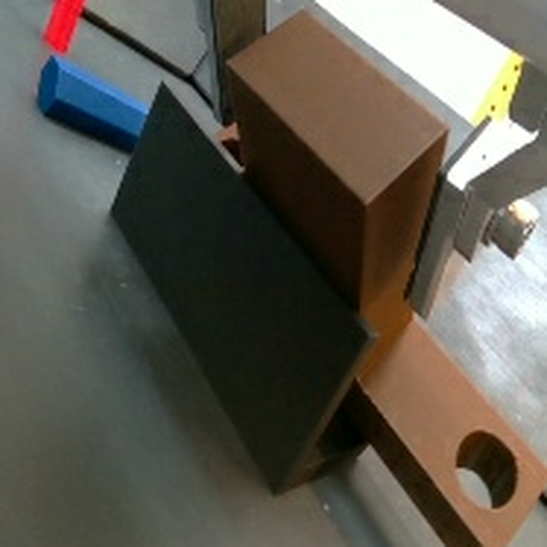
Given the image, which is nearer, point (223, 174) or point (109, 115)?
point (223, 174)

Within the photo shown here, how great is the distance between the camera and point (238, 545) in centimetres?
11.9

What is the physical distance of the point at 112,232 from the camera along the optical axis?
0.628 feet

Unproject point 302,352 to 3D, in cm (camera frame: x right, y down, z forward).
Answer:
(0.9, 1.8, 13.9)

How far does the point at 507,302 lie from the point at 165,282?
0.293 m

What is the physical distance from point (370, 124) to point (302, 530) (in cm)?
9.1

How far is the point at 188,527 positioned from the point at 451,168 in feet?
0.340

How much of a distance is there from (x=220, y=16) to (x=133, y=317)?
10.0 cm

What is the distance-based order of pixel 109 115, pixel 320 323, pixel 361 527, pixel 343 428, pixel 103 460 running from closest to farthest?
1. pixel 103 460
2. pixel 320 323
3. pixel 361 527
4. pixel 343 428
5. pixel 109 115

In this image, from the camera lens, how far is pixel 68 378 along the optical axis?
12.4 cm

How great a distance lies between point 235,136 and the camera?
229 millimetres

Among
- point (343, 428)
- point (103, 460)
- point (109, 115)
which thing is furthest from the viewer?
point (109, 115)

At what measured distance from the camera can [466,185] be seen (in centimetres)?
13.0

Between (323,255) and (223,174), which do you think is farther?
(223,174)

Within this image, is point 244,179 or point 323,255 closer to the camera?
point 323,255

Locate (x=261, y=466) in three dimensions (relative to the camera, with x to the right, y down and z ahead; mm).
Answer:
(-4, 46, 145)

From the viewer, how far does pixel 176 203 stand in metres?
0.177

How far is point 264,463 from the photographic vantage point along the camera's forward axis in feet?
0.473

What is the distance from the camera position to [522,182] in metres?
0.120

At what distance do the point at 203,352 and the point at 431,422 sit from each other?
3.19 inches

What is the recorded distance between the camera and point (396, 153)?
4.49 inches

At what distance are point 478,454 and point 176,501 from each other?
0.356 feet

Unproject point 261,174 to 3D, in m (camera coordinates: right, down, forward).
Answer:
(-0.003, -0.023, 0.144)
